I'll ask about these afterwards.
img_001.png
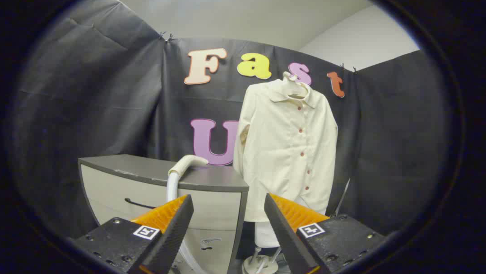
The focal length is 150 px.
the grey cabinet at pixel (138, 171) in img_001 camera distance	12.4 in.
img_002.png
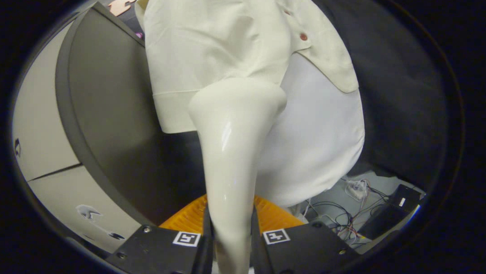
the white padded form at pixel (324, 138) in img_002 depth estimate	10.1 in.
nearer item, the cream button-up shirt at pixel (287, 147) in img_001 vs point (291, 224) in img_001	Point (291, 224) in img_001.
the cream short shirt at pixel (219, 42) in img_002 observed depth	6.2 in.
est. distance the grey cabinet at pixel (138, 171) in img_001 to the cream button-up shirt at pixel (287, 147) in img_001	19.1 in.
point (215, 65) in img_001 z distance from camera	32.7 in.
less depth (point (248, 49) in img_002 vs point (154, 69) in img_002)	Point (154, 69) in img_002.
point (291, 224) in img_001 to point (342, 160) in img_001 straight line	46.3 in.
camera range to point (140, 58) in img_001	23.2 in.
